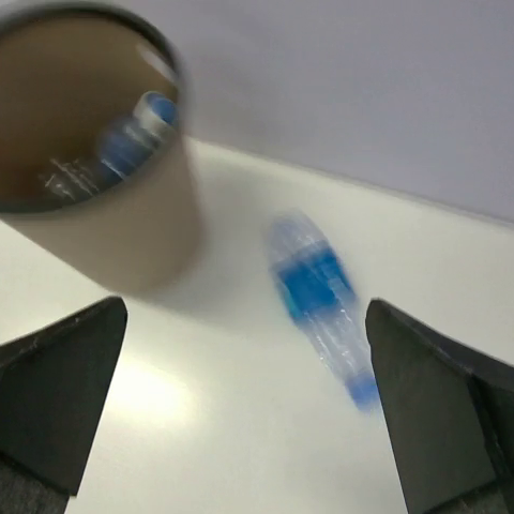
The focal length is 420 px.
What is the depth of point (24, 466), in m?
0.09
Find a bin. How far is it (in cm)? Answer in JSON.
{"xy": [122, 245], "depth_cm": 38.9}
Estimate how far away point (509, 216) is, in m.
0.53
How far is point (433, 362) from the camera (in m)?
0.09
